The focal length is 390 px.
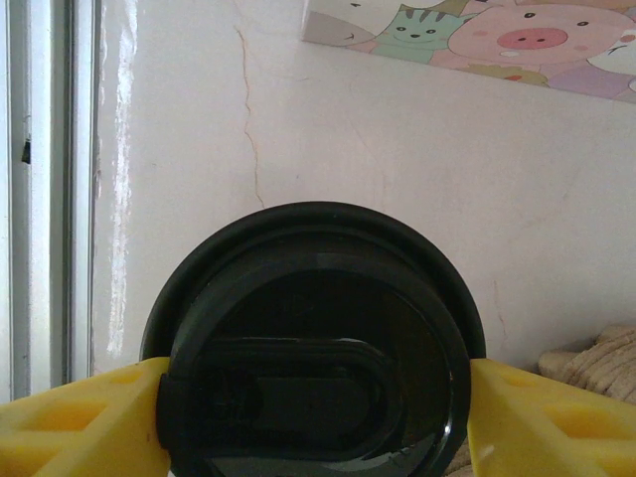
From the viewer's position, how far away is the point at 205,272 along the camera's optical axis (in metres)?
0.099

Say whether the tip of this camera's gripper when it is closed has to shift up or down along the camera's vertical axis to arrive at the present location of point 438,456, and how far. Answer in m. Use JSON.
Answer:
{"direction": "down", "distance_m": 0.018}

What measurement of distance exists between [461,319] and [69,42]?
207 millimetres

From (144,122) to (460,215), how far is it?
0.171 meters

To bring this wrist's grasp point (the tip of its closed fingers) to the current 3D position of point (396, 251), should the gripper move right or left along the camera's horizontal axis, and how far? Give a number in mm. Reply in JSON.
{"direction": "right", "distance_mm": 19}

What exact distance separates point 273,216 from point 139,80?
0.135 m

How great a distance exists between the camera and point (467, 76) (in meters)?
0.205

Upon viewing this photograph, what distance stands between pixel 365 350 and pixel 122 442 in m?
0.050

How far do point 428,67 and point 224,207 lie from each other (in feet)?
0.421

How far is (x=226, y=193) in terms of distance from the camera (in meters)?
0.198

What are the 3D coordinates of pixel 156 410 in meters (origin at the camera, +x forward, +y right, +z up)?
(0.079, -0.033, -0.035)

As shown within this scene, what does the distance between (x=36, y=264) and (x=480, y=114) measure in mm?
239

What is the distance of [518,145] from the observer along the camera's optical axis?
21.3 cm

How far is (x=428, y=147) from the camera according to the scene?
0.681 feet

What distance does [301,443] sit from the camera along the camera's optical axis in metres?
0.090

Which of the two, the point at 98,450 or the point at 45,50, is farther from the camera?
the point at 45,50

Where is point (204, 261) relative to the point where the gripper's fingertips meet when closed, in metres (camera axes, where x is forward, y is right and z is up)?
(0.004, -0.030, 0.028)

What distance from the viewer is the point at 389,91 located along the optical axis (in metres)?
0.201

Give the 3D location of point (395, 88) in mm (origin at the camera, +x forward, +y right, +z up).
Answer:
(201, 41, 77)

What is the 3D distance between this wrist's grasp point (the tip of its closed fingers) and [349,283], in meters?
0.025

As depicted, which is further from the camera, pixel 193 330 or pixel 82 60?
pixel 82 60

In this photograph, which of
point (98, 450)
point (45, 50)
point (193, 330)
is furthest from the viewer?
point (45, 50)

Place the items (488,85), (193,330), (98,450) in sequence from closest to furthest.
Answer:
(98,450) < (193,330) < (488,85)

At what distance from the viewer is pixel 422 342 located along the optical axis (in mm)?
90

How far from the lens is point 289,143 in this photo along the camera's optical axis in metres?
0.199

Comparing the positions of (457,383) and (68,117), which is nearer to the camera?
(457,383)

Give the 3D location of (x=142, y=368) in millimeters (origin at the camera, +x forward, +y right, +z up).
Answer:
(83, -37, -28)
